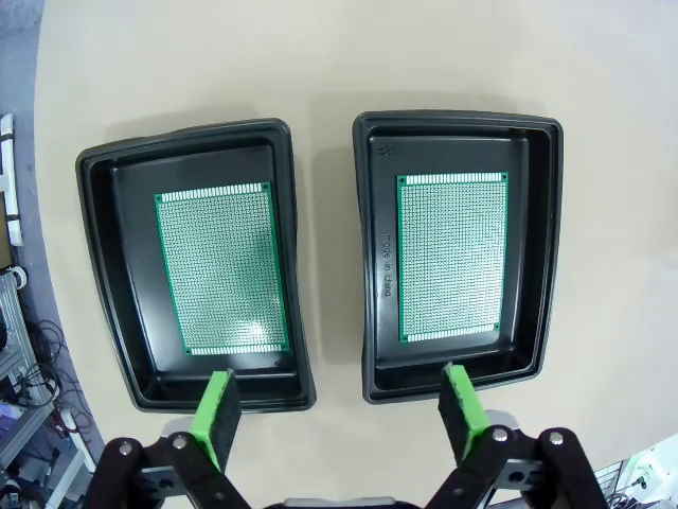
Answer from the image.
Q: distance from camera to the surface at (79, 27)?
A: 19.3 cm.
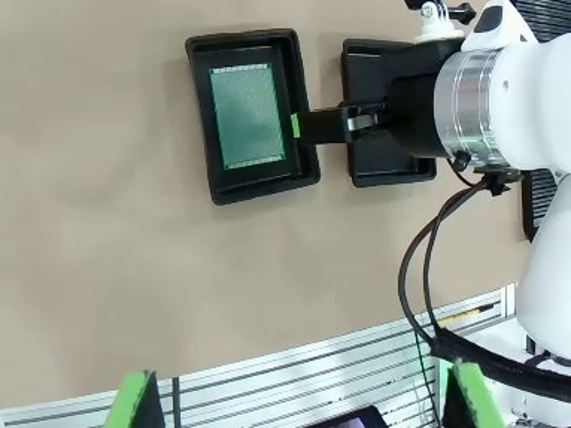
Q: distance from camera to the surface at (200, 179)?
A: 61.9 cm.
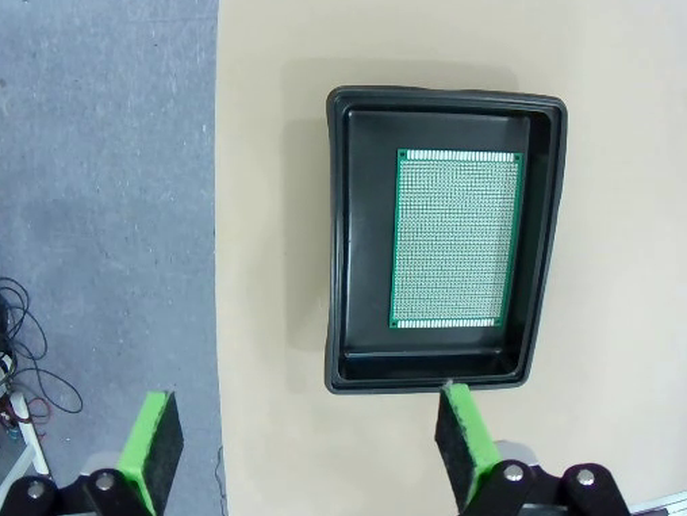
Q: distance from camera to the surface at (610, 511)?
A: 8.4 cm.
